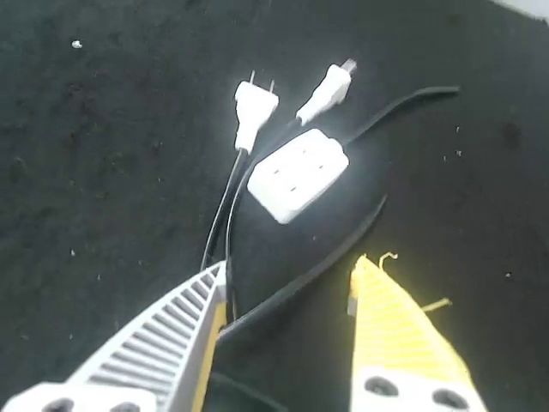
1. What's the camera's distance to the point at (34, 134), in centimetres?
18.9 centimetres.
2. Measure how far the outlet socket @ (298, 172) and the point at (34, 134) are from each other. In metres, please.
About 0.129 metres apart.
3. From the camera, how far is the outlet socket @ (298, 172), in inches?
Estimated at 7.5 inches.
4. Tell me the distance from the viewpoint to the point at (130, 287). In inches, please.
It's 6.6 inches away.
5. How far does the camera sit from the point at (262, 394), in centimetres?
I'd estimate 16.2 centimetres.
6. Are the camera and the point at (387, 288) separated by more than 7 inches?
nope
